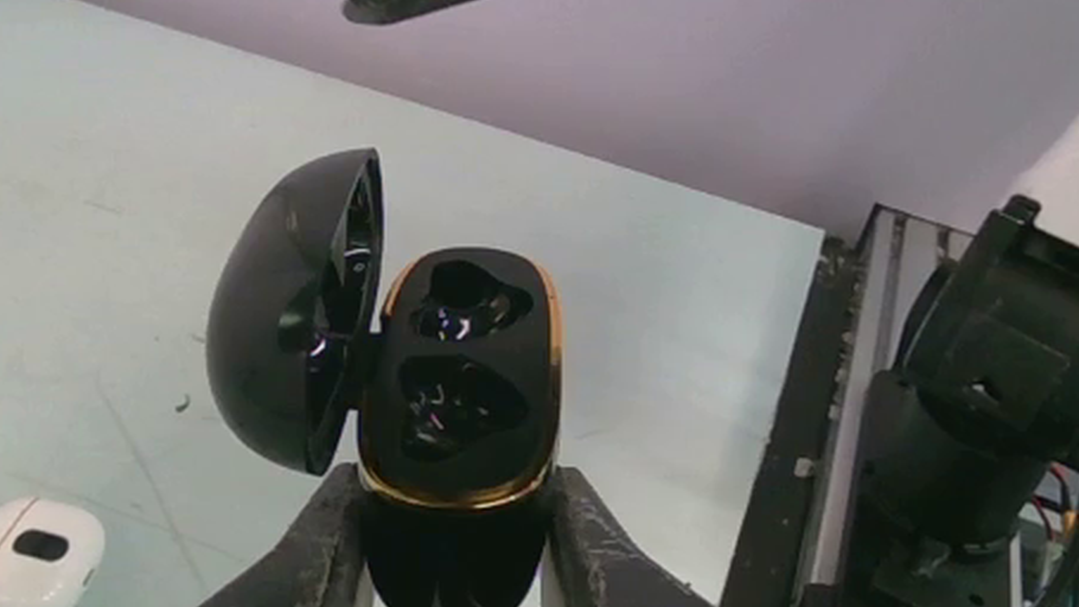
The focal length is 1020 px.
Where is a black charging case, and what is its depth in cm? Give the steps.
Position in the image: (444, 375)
Endpoints: (259, 206), (543, 527)
Size in pixels = sqrt((543 - 259)**2 + (527 - 206)**2) = 429 px
True size ~ 4.9 cm
Distance = focal length * true size / size in pixels = 1020 * 4.9 / 429 = 11.7 cm
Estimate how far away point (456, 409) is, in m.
0.12
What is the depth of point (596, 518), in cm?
12.3
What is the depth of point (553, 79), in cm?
75.4
